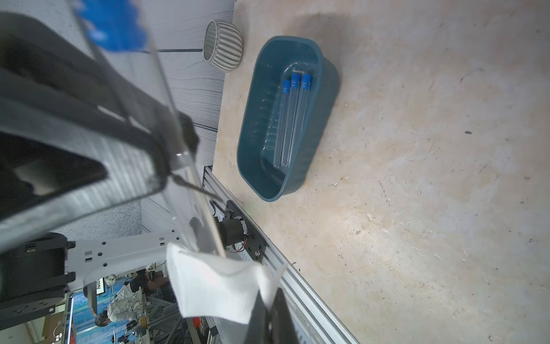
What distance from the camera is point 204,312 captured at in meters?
0.10

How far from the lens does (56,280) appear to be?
0.27m

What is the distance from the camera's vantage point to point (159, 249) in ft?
1.20

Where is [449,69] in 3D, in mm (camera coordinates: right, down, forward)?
(188, -112, 204)

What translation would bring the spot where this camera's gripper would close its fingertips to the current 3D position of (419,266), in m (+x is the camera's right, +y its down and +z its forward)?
(0.180, 0.044, 0.139)

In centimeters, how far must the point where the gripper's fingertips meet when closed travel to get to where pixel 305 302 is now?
33.5

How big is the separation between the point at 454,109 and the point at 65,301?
549mm

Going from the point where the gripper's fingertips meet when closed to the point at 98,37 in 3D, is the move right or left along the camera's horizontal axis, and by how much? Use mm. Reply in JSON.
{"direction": "left", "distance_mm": 40}

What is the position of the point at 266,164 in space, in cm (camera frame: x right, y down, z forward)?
(-1.0, -3.8, 43.2)

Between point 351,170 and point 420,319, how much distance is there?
0.19 metres

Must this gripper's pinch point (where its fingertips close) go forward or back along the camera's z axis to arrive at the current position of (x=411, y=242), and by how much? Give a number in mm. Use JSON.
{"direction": "forward", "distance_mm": 144}

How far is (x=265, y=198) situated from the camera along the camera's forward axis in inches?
13.75

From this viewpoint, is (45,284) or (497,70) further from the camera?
(45,284)

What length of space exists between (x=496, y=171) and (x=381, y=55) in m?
0.17

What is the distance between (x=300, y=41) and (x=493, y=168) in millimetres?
255

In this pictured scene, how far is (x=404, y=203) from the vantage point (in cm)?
24.2

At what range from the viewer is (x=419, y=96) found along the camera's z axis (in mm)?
223

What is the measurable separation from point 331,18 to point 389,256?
1.114ft

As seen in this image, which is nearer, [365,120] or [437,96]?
[437,96]

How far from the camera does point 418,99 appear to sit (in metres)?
0.22

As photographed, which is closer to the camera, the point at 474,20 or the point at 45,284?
the point at 474,20

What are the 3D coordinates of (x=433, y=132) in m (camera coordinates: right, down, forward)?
(0.182, -0.053, 0.216)

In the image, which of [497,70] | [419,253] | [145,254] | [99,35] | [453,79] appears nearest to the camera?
[99,35]

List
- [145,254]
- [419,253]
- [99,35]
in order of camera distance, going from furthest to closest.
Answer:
[145,254] → [419,253] → [99,35]

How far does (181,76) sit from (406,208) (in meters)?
0.58

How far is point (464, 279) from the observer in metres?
0.20

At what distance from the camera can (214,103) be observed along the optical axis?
0.60 metres
